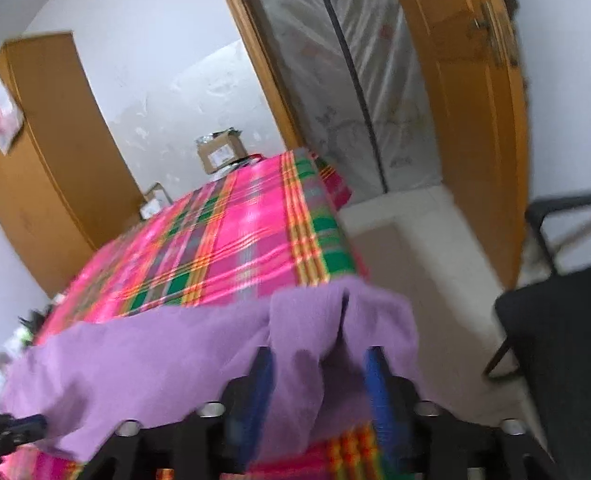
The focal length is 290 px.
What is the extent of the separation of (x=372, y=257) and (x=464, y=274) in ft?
1.562

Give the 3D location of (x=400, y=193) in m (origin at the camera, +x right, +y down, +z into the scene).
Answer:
(0.685, -0.319, 1.827)

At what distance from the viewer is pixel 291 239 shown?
0.333m

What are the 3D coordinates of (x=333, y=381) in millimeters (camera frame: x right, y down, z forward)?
(22, 85, 159)

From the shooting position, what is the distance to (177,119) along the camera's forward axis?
4.617 feet

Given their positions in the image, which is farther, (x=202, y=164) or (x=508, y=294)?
(x=202, y=164)

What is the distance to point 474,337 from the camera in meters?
0.837

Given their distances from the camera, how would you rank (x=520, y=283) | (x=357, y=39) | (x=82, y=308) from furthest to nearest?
(x=357, y=39), (x=520, y=283), (x=82, y=308)

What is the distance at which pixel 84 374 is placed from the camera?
259 millimetres

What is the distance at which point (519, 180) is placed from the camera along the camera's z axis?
0.641 metres

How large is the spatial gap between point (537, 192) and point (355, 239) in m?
0.991

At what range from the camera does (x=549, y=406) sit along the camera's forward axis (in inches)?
10.70

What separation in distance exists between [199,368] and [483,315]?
104.2cm

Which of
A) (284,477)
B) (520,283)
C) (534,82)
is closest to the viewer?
(284,477)

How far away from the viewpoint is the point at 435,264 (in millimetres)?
1202

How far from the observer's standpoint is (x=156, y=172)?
158.7 centimetres

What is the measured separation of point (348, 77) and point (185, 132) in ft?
3.119

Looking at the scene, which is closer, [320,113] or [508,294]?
[508,294]

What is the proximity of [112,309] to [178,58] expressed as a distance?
1386 millimetres

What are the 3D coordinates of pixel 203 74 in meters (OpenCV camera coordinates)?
(-0.484, -0.862, 1.267)

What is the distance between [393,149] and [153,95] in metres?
1.455

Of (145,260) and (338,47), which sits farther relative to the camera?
(338,47)

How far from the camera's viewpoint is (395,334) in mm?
142
